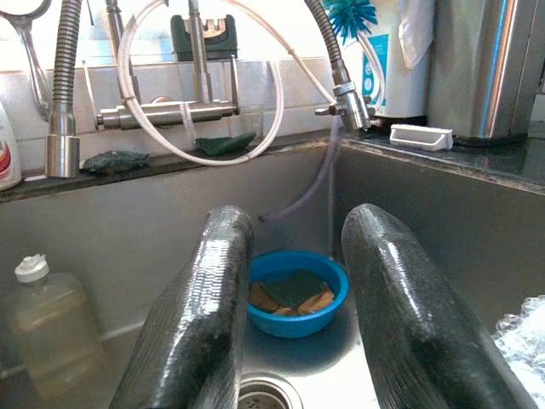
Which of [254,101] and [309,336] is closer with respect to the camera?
[309,336]

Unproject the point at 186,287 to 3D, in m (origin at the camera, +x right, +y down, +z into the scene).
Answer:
(-0.016, 0.015, 0.061)

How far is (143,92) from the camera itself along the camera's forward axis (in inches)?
18.08

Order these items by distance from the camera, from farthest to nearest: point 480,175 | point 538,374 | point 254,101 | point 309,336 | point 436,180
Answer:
point 254,101 → point 309,336 → point 436,180 → point 480,175 → point 538,374

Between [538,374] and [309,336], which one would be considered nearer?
[538,374]

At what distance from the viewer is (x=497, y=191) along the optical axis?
1.108 feet

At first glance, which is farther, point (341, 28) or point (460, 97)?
point (460, 97)

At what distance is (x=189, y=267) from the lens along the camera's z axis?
66 mm

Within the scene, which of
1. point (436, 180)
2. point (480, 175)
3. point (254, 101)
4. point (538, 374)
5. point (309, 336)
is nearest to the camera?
point (538, 374)

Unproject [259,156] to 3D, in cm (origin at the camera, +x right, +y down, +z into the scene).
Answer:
(-2.1, -7.2, 50.1)

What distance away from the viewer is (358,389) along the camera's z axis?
0.376 metres

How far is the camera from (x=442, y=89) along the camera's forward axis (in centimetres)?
46.3

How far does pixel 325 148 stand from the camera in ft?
1.809

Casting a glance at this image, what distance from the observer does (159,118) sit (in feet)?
1.432

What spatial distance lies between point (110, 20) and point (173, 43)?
0.313 ft

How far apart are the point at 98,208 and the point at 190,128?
15.0 cm

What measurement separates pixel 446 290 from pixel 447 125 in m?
0.469

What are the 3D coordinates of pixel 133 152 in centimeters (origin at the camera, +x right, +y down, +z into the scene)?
(-18.6, -7.0, 45.1)

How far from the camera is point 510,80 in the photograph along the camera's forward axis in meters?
0.414

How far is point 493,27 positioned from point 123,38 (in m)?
0.440

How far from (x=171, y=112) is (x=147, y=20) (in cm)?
12.9

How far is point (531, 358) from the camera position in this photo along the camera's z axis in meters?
0.102

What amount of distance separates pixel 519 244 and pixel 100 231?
0.464 m
